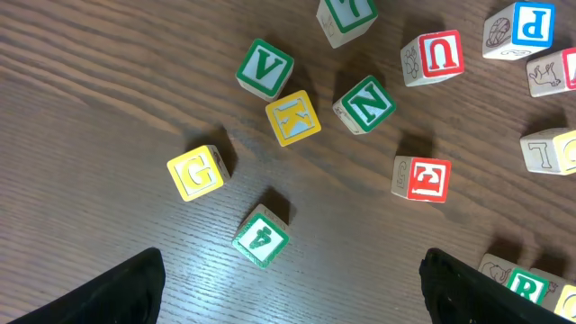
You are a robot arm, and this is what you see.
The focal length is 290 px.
Q: How far left or right, up or down, and forward or back must the fingertips move to reach the green cube near 265,71? Report lengths in mm.
A: Left: 16 mm; up: 41 mm; forward: 132 mm.
Q: How far off is the green-edged block near 261,241 from the hand's fingertips? Report lengths in mm.
A: 110 mm.
Q: I need the offset from my fingertips to the yellow block near 291,112 along my own left/right, up/down and forward/back axes. Report lengths in mm.
A: Right: 1 mm; up: 15 mm; forward: 122 mm.
